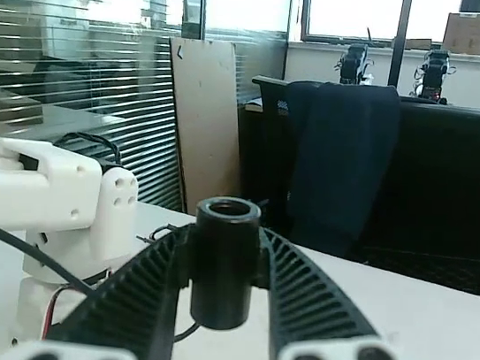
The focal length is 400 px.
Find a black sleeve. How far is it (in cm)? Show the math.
Location: (225, 259)
Edges: (190, 262), (259, 264)
Size in the image = sqrt((259 - 190)^2 + (264 - 262)^2) = 69 px
Physical size ≈ 2.2 cm
Depth = focal length * physical size / size in the image = 400 * 2.2 / 69 = 12.8 cm
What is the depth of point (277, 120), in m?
0.787
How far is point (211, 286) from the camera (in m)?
0.127
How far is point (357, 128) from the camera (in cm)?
63.0
